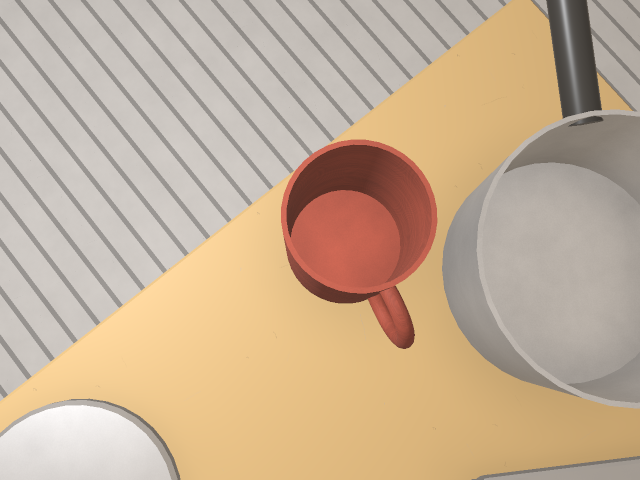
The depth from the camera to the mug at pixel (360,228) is 43cm.
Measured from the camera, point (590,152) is 41cm away.
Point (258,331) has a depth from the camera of 42cm.
